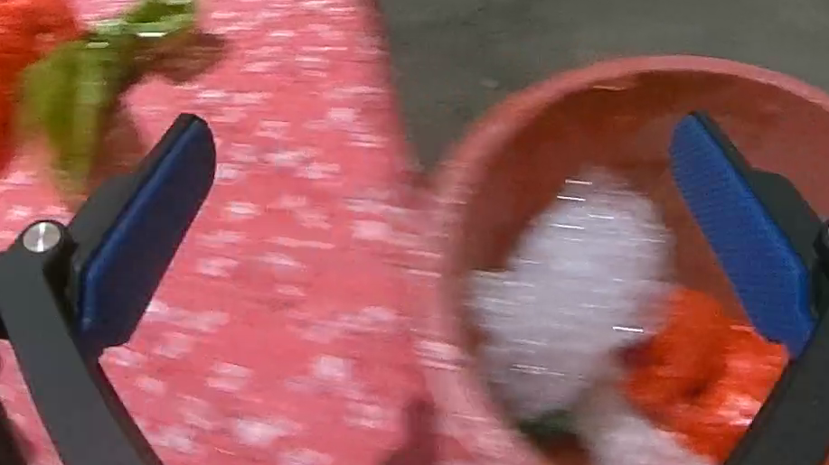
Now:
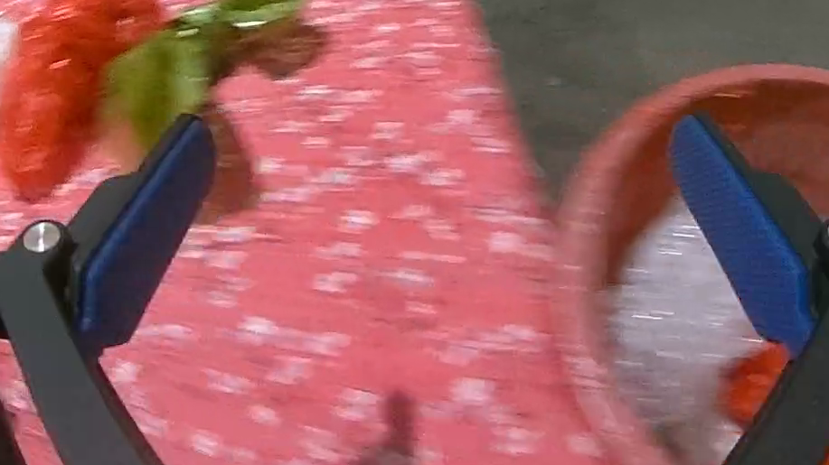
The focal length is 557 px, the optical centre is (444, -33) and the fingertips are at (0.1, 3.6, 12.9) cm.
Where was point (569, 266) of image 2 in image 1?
[429, 253]
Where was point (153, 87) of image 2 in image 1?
[62, 94]
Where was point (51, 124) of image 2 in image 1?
out of view
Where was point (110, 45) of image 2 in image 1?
[30, 58]
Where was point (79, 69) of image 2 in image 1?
[4, 81]
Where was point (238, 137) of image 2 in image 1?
[140, 138]
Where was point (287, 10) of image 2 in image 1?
[186, 21]
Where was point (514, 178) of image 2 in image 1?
[384, 171]
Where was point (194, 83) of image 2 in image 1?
[97, 89]
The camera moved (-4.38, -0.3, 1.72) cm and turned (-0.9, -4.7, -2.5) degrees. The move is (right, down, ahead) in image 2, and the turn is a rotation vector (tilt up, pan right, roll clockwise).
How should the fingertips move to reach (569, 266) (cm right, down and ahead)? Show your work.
Same point in image 1: (429, 253)
Lens distortion: too large to triangulate
Depth ~ 18.8 cm
Right of the camera ~ 4.8 cm
Down from the camera ~ 11.5 cm
Offset = (right, down, depth) - fingertips = (4.8, 11.5, 18.8) - (0.1, 3.6, 12.9) = (4.7, 7.9, 5.9) cm
Would closing now pinch that exact spot? no
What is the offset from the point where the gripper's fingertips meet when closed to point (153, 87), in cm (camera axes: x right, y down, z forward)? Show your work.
Same point in image 1: (62, 94)
Lens distortion: too large to triangulate
Depth ~ 22.0 cm
Right of the camera ~ -13.0 cm
Down from the camera ~ 5.4 cm
Offset = (right, down, depth) - fingertips = (-13.0, 5.4, 22.0) - (0.1, 3.6, 12.9) = (-13.1, 1.8, 9.1) cm
Would closing now pinch that exact spot? no
